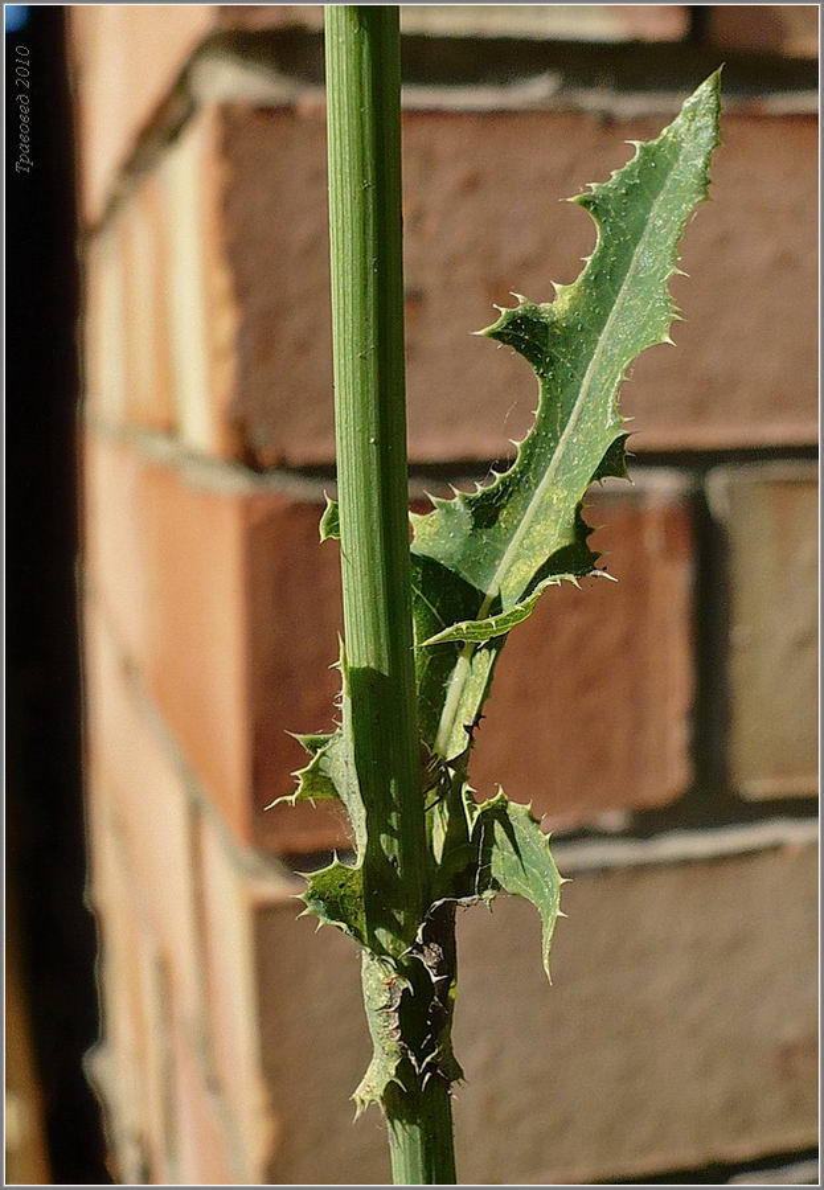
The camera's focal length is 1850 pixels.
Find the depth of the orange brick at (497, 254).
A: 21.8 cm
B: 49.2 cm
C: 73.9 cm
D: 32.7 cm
B: 49.2 cm
